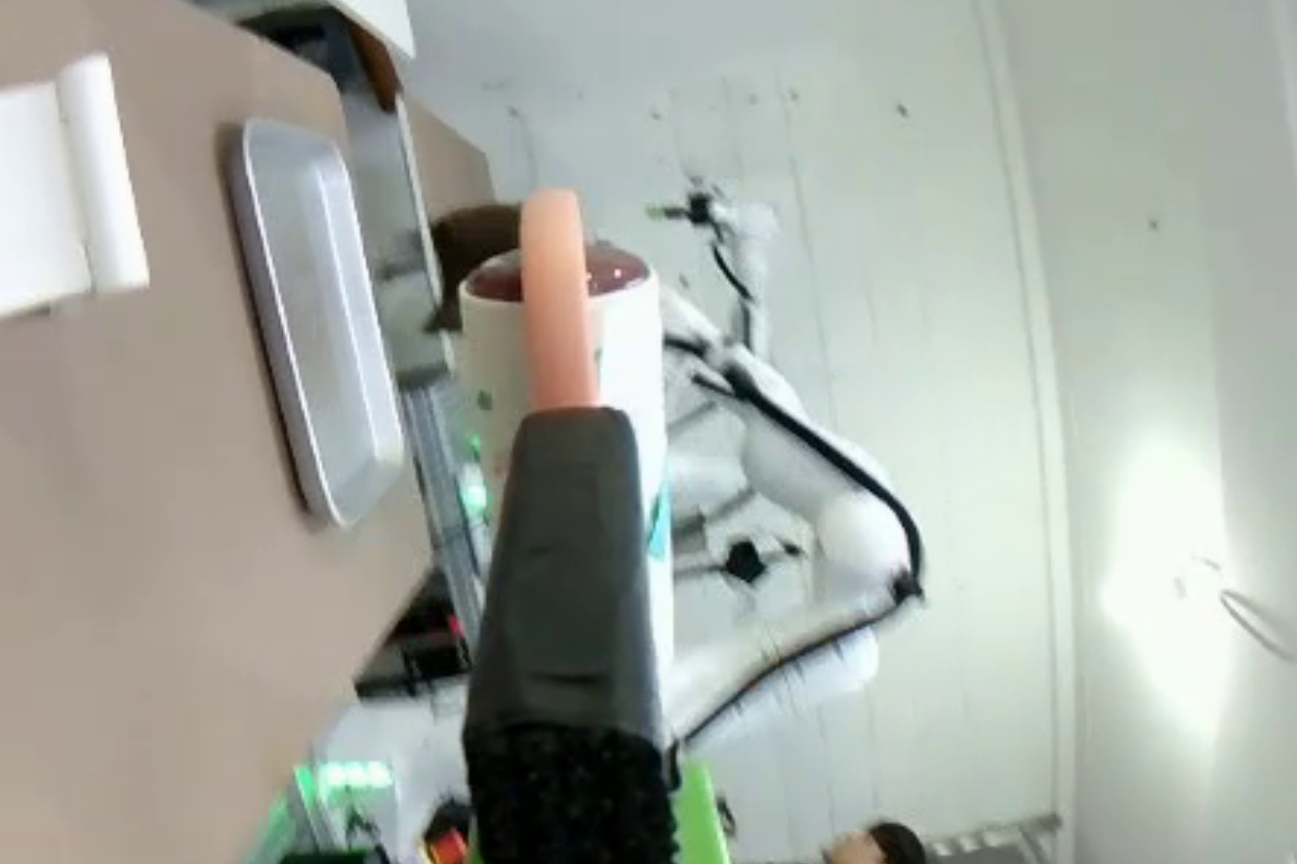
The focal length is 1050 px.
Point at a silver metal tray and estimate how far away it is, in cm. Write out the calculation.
Location: (294, 203)
Opposite edges: (276, 125), (360, 517)
Apparent size = √((360 − 276)² + (517 − 125)²) = 401 px
Real size ≈ 37.4 cm
Distance = focal length × real size / apparent size = 1050 × 37.4 / 401 = 97.9 cm
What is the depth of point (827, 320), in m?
3.748
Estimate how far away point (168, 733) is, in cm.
58.9
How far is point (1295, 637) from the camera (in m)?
2.257
